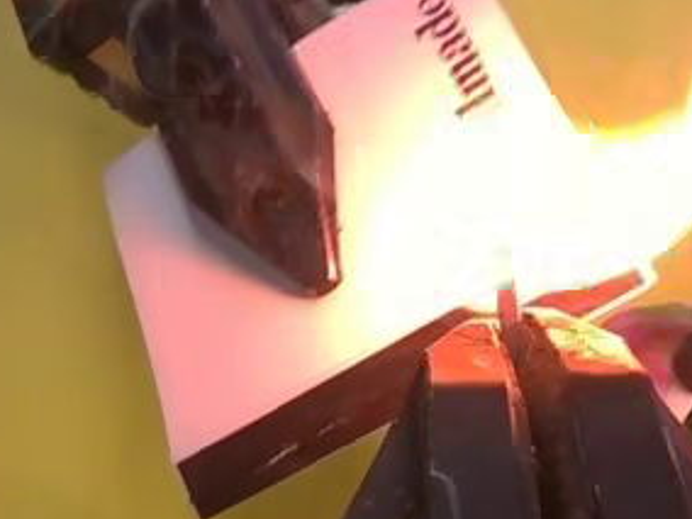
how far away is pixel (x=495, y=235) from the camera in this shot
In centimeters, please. It's roughly 14.0 centimeters from the lens.
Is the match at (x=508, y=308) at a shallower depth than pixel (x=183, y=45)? Yes.
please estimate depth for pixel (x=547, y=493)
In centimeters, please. I'd say 7.2 centimeters.
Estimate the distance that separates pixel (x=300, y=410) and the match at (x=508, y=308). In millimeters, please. Roughly 45 millimeters.
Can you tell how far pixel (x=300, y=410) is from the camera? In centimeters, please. Estimated at 14.3 centimeters.
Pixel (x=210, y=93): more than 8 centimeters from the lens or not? Yes.
